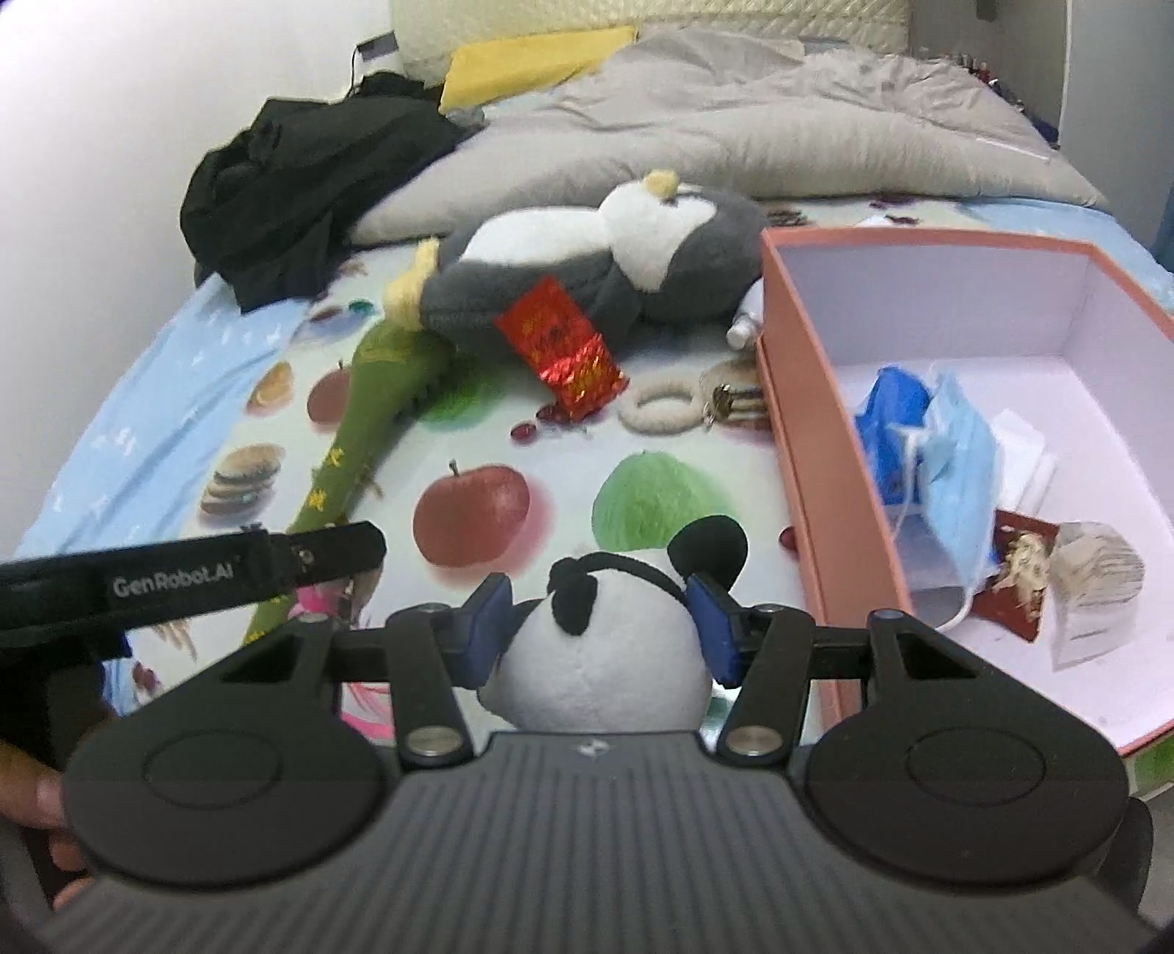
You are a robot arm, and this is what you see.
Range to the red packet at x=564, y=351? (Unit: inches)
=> 15.9 inches.
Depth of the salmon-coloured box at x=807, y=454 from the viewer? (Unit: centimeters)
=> 27.0 centimeters.
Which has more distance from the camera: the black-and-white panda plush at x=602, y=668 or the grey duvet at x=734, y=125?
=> The grey duvet.
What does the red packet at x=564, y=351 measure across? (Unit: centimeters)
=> 5.7 centimeters.
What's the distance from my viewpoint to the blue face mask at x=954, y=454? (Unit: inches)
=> 9.9 inches.
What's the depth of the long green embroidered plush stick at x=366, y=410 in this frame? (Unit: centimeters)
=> 39.8 centimeters.
